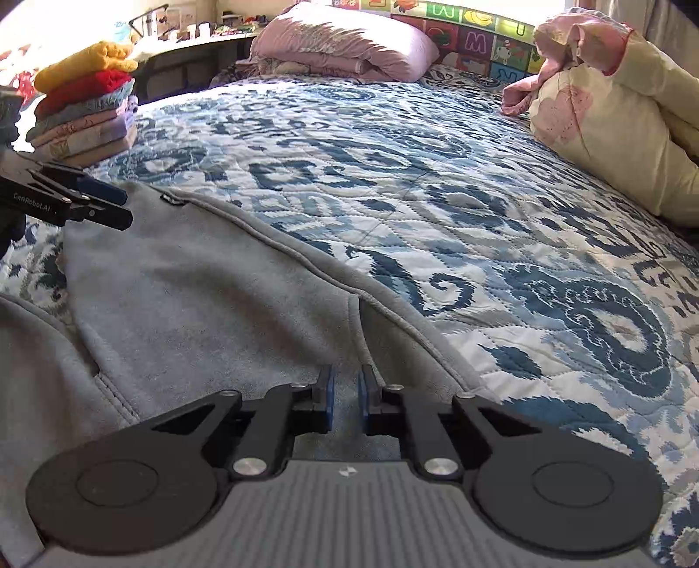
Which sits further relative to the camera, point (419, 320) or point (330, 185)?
point (330, 185)

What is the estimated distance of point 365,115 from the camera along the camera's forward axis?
578 millimetres

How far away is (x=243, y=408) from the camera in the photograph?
0.278ft

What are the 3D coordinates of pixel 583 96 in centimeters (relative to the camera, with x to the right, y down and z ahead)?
(49.5, -41.3, 44.5)

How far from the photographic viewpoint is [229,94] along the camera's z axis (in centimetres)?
75.0

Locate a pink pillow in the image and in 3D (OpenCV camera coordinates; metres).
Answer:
[345, 44], at (0.001, -0.853, 0.867)

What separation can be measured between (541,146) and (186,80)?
2073 millimetres

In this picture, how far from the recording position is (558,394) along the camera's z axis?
0.176 meters

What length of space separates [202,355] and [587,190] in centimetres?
62.1

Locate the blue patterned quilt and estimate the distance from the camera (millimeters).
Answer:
[393,184], 350 millimeters

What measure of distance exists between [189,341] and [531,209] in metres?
0.389

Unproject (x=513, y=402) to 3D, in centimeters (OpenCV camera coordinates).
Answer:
(10.2, 6.6, 17.2)

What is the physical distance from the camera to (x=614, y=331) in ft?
0.714

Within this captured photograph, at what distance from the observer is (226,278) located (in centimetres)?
21.1

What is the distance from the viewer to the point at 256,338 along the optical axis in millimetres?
181

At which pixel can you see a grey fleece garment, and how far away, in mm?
(210,280), 210 mm

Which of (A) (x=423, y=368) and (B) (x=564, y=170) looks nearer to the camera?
(A) (x=423, y=368)

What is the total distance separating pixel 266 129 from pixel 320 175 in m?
0.206

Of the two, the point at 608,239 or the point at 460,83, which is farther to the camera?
the point at 460,83

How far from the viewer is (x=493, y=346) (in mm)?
203
